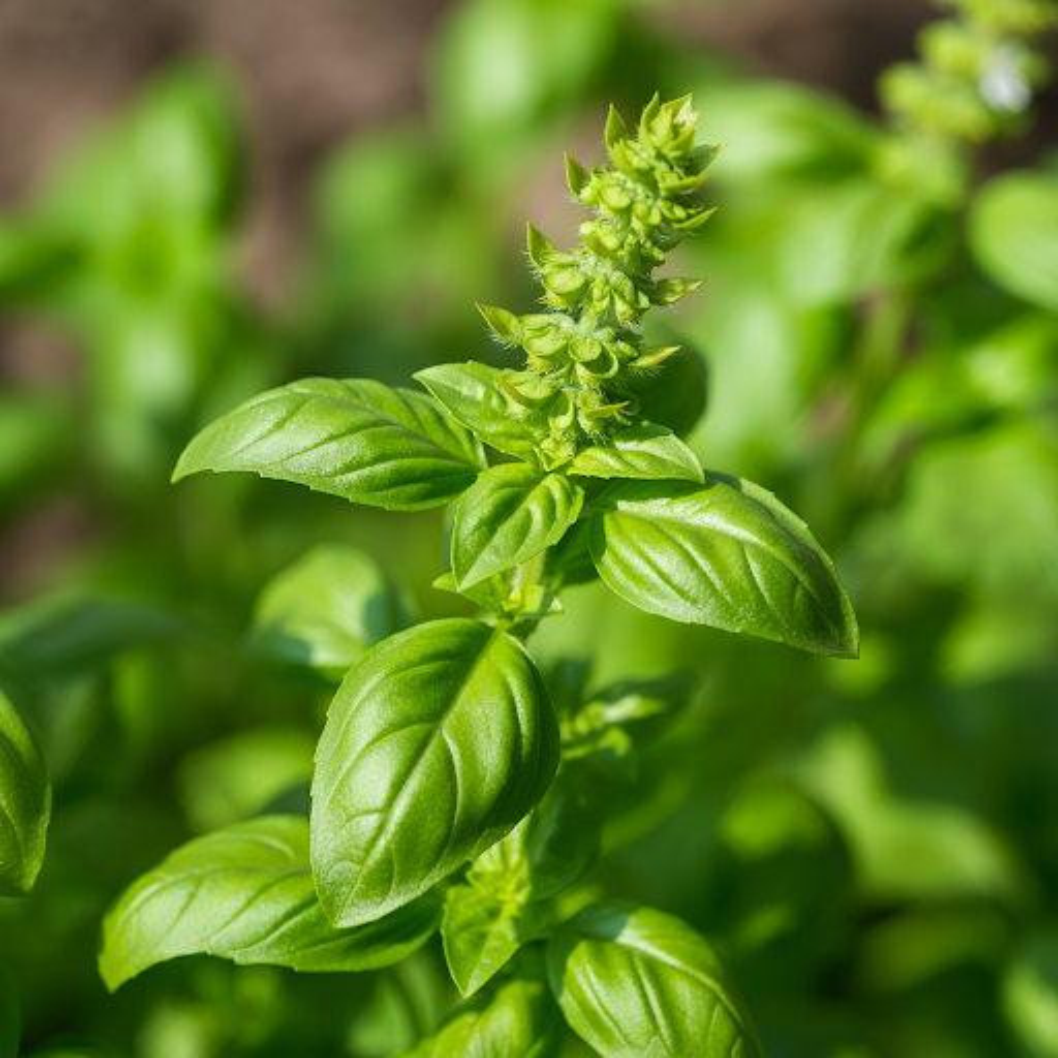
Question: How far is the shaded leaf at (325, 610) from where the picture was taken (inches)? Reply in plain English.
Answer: 11 inches.

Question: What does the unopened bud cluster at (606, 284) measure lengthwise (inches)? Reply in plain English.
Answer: I'd put the unopened bud cluster at (606, 284) at 2 inches.

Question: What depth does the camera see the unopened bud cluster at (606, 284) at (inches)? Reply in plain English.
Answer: I'd say 9 inches.

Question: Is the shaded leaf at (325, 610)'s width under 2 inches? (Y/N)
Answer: Y.

